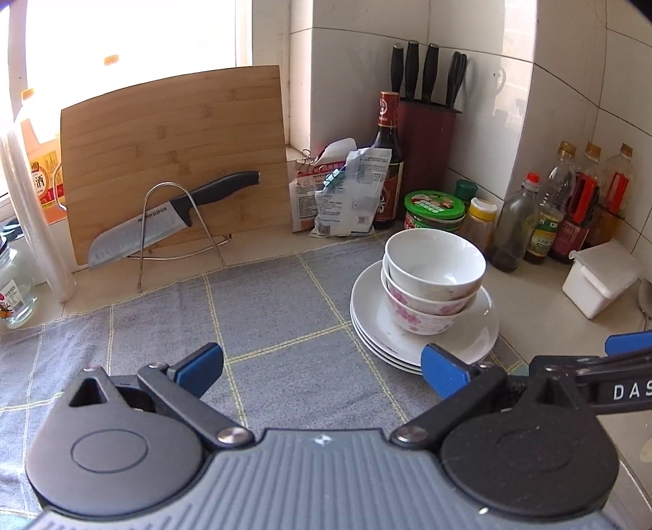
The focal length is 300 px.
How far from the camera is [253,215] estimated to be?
420 millimetres

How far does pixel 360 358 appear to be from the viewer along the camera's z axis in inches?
12.66

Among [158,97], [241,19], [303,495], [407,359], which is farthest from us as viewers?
[241,19]

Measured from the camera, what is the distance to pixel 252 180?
386mm

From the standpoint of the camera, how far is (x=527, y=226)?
15.48 inches

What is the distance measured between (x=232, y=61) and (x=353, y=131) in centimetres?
30.1

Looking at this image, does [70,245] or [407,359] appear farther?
[70,245]

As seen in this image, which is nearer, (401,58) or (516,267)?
(401,58)

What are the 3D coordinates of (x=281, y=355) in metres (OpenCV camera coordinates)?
(-0.047, 0.091, 0.323)

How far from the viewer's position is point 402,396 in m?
0.284

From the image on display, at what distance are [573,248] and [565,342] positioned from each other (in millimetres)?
233

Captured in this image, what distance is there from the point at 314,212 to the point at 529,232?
0.357m

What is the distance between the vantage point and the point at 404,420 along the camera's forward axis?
10.35 inches

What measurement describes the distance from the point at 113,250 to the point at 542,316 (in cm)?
64.2

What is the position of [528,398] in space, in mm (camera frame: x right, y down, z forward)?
(56, 34, 63)

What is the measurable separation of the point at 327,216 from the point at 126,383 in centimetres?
42.5

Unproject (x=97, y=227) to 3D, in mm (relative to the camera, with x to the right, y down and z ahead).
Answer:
(-326, -65, 344)

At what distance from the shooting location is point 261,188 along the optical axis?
41.2cm

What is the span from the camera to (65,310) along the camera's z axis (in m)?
0.348

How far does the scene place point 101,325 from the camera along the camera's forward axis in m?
0.328

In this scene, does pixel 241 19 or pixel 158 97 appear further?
pixel 241 19

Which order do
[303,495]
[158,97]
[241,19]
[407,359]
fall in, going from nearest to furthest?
1. [303,495]
2. [407,359]
3. [158,97]
4. [241,19]

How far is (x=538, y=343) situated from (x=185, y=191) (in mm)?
512
